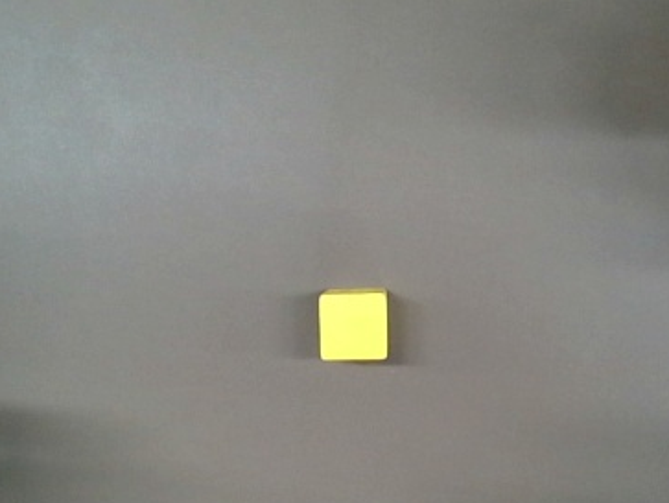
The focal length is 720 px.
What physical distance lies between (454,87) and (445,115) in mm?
22

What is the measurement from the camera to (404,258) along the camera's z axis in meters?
0.574

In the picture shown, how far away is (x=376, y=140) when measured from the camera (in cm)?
57.3

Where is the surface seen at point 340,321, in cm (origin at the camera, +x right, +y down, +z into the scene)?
(0.4, 5.3, 53.0)

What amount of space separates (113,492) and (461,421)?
30.6 centimetres

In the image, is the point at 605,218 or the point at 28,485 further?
the point at 28,485

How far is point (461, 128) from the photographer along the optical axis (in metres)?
0.567

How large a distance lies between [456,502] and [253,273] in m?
0.254

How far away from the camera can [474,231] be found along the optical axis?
1.865 ft

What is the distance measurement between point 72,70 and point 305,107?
19.1cm

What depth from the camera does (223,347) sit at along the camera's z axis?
1.933ft

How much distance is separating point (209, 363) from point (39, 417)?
159mm

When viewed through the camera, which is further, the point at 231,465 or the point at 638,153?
the point at 231,465

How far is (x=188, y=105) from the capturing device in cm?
58.5

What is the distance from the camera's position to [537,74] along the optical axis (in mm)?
560

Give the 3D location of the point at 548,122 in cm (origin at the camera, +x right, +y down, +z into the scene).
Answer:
(16.5, -9.8, 56.1)

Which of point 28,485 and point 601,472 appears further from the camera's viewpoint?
point 28,485

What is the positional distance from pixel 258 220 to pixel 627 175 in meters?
0.291

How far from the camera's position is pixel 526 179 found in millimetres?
563

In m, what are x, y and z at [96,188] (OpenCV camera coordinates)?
(-0.195, -0.050, 0.594)

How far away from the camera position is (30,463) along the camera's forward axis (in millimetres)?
608
